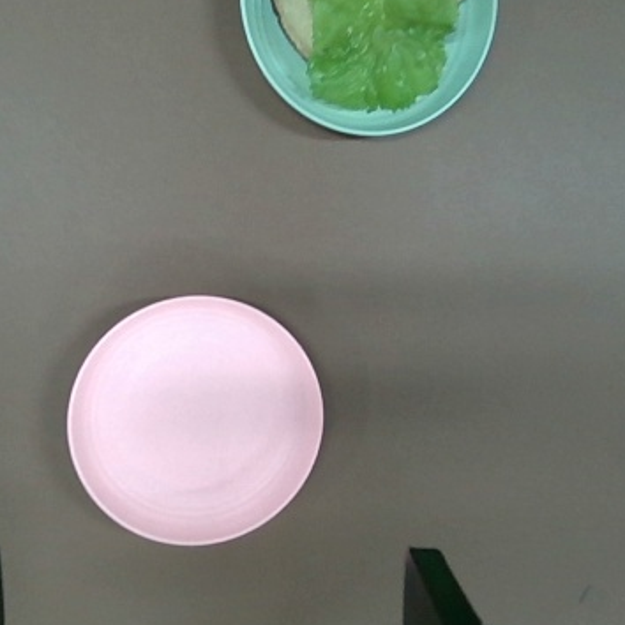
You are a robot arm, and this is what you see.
Should the light blue plate at pixel 470,50 go down or up in the frame in order to reach the pink plate at pixel 195,412?
Options: up | down
down

Taking the light blue plate at pixel 470,50 as the reference point, is the pink plate at pixel 195,412 to the right or to the left in the picture?
Options: left | right
left

Can you confirm whether the pink plate at pixel 195,412 is narrower than 0.3 m?
Options: Yes | No
Yes

